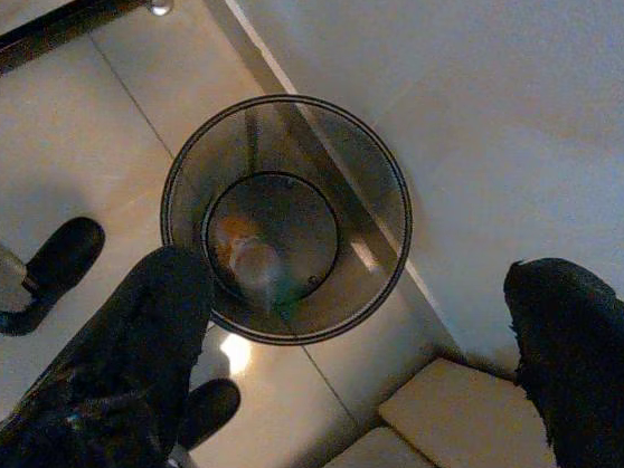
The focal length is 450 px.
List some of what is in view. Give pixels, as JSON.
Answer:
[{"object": "clear plastic bottle", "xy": [261, 266]}]

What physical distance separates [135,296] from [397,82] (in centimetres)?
39.8

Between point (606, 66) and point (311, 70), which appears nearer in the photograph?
point (606, 66)

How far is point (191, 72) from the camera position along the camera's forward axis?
0.67 m

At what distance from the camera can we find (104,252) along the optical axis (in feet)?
2.06

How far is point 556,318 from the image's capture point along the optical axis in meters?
0.08

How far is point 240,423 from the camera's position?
648 millimetres

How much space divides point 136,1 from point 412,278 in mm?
567

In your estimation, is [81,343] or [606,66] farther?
[606,66]

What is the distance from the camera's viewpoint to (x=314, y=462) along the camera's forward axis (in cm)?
65.0

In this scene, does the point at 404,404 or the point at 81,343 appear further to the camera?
the point at 404,404

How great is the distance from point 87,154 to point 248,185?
225 mm

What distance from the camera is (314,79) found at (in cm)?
55.6

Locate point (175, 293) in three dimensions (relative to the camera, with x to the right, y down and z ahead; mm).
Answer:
(-25, 11, 82)

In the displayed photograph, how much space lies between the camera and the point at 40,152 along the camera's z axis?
2.061 feet

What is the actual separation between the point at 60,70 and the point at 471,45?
0.56 m

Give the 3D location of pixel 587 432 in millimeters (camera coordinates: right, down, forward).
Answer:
(45, 32, 71)

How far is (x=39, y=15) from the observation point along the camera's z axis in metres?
0.62
